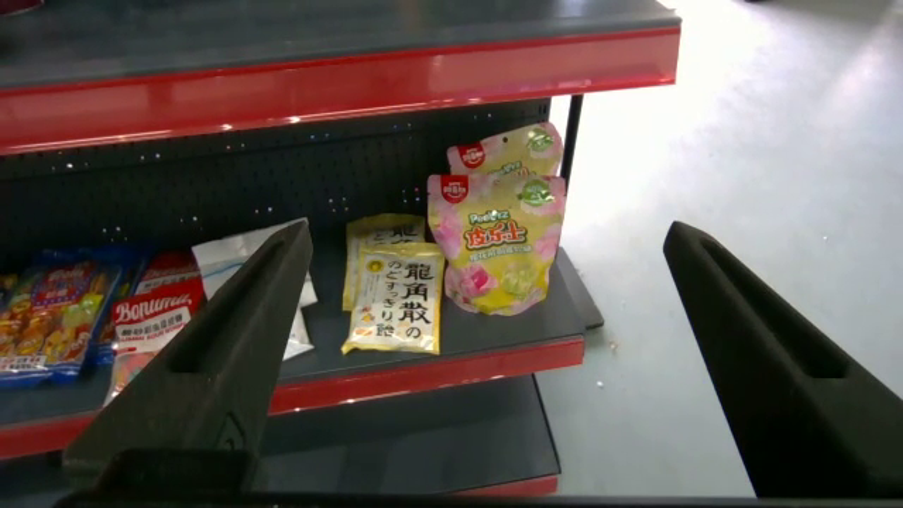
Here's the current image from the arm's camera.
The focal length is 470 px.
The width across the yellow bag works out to 12.0 cm.
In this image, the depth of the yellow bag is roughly 67.1 cm.
